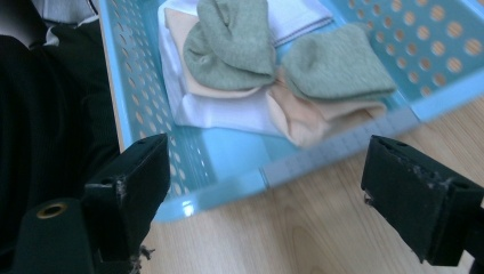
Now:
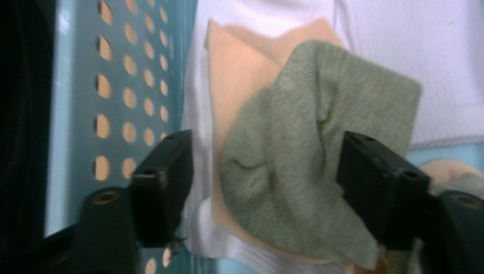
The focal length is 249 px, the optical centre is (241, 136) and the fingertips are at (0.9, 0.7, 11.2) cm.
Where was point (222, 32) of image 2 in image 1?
[172, 11]
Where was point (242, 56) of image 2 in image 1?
[183, 18]
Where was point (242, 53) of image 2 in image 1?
[183, 16]
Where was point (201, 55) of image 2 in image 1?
[165, 33]
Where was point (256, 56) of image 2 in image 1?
[189, 17]
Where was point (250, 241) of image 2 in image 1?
[212, 94]
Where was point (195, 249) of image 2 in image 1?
[184, 121]
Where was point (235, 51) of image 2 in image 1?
[180, 16]
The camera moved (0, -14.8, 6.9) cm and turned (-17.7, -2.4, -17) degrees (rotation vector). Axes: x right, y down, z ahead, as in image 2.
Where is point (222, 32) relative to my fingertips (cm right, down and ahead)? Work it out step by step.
In image 1: (172, 11)
Lens distortion: small
Corrected for the turn = (172, 11) rotated by (17.7, 2.4, 17) degrees = (229, -124)
Parallax in y = -124 - 32 = -156 px
Pixels from centre = -124 - 136 = -260 px
Depth = (focal length * move down - pixels from centre * move ahead) / parallax = (249 * (-14.8) - (-260) * 6.9) / (-156) = (-3685.2 - (-1794)) / (-156) = -1891.2 / (-156) = 12.1 cm
Right of the camera = (x - centre x) * depth / focal length = (222 - 241) * 12.1 / 249 = -0.9 cm
Down from the camera = (y - centre y) * depth / focal length = (32 - 136) * 12.1 / 249 = -5.1 cm
From the fingertips = (right, down, depth) - fingertips = (-0.9, -5.1, 12.1) - (0.9, 0.7, 11.2) = (-1.8, -5.8, 0.9) cm
If I closed now, would that point be between the fingertips? no
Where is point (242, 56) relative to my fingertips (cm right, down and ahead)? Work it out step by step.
In image 1: (183, 18)
Lens distortion: small
Corrected for the turn = (183, 18) rotated by (17.7, 2.4, 17) degrees = (240, -109)
Parallax in y = -109 - 56 = -165 px
Pixels from centre = -109 - 136 = -245 px
Depth = (focal length * move down - pixels from centre * move ahead) / parallax = (249 * (-14.8) - (-245) * 6.9) / (-165) = (-3685.2 - (-1690.5)) / (-165) = -1994.7 / (-165) = 12.1 cm
Right of the camera = (x - centre x) * depth / focal length = (242 - 241) * 12.1 / 249 = 0.0 cm
Down from the camera = (y - centre y) * depth / focal length = (56 - 136) * 12.1 / 249 = -3.9 cm
From the fingertips = (right, down, depth) - fingertips = (0.0, -3.9, 12.1) - (0.9, 0.7, 11.2) = (-0.9, -4.6, 0.9) cm
If I closed now, would that point be between the fingertips? no
